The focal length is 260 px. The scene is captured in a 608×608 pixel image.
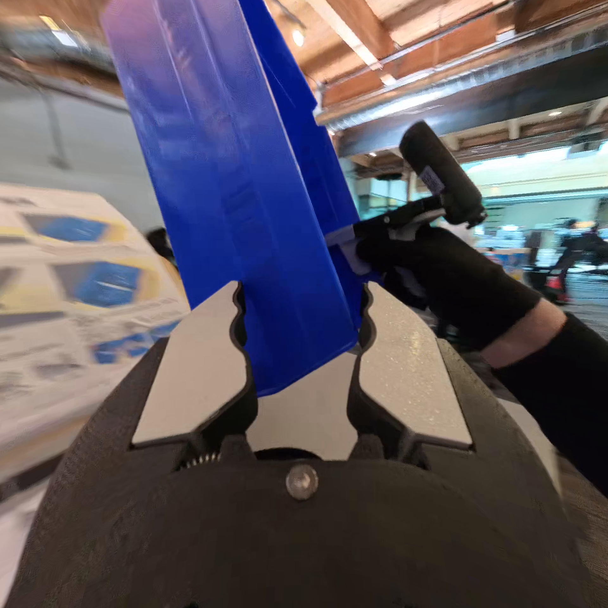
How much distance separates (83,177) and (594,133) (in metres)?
8.358

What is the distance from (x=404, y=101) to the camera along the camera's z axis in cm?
321.0

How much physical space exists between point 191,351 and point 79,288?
365 mm

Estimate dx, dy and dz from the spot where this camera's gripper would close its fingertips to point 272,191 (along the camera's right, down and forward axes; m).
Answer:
(-0.016, -0.047, -0.012)

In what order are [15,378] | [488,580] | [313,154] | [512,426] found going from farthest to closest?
[313,154] > [15,378] > [512,426] > [488,580]

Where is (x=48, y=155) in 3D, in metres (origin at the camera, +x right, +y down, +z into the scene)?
(-3.245, -1.887, 3.245)

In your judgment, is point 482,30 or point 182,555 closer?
point 182,555

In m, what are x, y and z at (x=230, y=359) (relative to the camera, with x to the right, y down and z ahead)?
(-0.023, 0.017, 0.080)

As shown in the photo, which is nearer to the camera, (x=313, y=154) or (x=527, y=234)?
(x=313, y=154)

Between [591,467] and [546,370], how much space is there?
0.103 m

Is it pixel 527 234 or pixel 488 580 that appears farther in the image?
pixel 527 234

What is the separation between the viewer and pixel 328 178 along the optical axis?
1.080ft

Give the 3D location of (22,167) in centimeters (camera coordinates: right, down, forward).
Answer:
(-340.4, -165.5, 309.0)

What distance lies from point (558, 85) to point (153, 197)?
5.470 metres

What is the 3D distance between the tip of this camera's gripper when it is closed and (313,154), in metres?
0.271

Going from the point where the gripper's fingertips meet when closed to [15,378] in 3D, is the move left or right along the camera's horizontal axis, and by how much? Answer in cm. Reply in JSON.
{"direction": "left", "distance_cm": 28.6}

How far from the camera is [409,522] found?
4.4 cm

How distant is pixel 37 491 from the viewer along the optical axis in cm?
35.4

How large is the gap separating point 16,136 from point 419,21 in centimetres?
485.8

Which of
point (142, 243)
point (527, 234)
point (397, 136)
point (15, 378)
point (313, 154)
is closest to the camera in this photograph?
point (15, 378)

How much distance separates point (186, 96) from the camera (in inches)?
5.89

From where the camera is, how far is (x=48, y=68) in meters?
2.698

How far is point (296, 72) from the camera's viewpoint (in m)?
0.288

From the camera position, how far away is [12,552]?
0.282 meters

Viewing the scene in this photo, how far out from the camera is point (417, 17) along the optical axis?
283.3 cm

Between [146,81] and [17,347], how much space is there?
0.965ft

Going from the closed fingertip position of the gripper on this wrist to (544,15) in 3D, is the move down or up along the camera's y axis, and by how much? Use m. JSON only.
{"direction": "up", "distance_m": 2.876}
